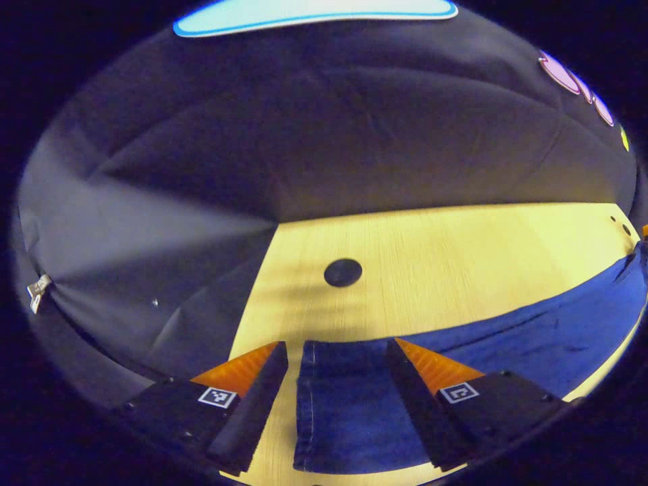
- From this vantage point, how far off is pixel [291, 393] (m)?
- about 0.193 m
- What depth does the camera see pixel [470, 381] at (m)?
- about 0.064 m
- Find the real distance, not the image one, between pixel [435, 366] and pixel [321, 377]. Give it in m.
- about 0.156 m
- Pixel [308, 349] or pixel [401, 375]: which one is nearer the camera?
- pixel [401, 375]
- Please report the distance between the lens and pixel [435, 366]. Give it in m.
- about 0.091 m
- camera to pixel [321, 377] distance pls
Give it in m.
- about 0.198 m
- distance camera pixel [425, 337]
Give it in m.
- about 0.203 m
